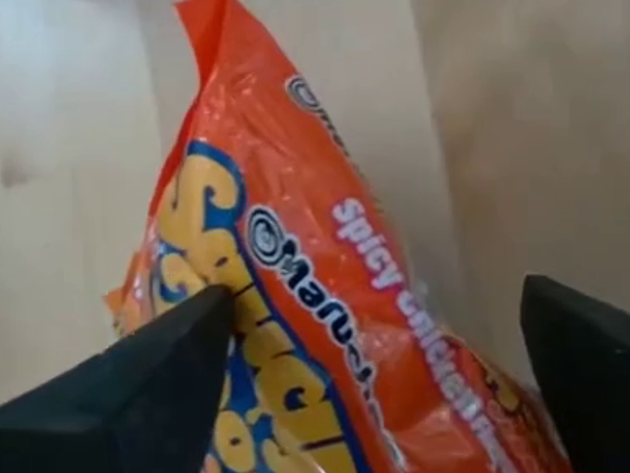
Euclidean distance the red-orange crinkly plastic noodle packet located at 335,337 to the spot at pixel 453,467: 1.1 inches
the red-orange crinkly plastic noodle packet located at 335,337 camera distance: 3.7 inches
viewer distance to the spot at pixel 535,452: 3.6 inches
